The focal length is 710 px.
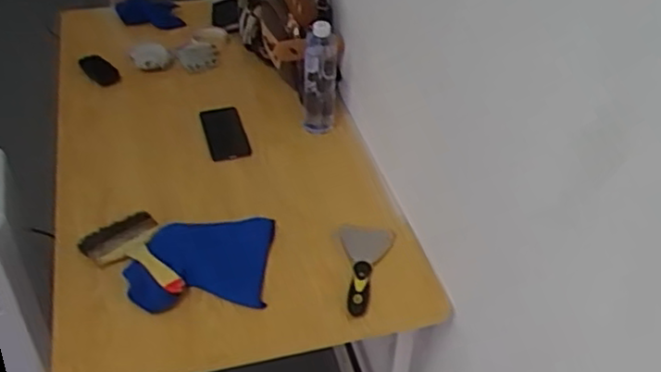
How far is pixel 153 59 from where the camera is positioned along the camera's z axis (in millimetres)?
1549

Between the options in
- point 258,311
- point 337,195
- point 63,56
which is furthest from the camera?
point 63,56

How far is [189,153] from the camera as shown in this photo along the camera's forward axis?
139.3 cm

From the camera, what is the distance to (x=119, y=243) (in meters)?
1.142

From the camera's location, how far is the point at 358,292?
1.071 metres

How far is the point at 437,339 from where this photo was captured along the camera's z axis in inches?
45.45

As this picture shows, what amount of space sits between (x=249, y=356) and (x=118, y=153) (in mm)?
598

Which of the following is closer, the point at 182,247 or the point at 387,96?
the point at 182,247

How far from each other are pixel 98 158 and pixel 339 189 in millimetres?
488

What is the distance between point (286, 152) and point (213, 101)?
0.202m

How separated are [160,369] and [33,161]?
0.772m

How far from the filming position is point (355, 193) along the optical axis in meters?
1.320

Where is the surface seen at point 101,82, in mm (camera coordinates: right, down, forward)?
(-497, -224, 1536)

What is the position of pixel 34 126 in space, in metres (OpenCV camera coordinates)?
(-0.644, -0.130, 1.543)

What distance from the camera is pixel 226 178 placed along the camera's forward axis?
133.4 centimetres

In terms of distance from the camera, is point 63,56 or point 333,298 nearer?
point 333,298

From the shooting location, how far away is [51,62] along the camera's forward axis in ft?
5.070

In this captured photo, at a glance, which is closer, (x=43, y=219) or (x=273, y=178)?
(x=273, y=178)

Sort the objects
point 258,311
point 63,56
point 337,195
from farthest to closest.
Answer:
point 63,56
point 337,195
point 258,311

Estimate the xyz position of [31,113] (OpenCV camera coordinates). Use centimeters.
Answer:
(-64.9, -15.7, 153.5)

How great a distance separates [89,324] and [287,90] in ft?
2.114

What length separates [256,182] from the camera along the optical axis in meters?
1.329

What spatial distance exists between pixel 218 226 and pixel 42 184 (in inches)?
24.49
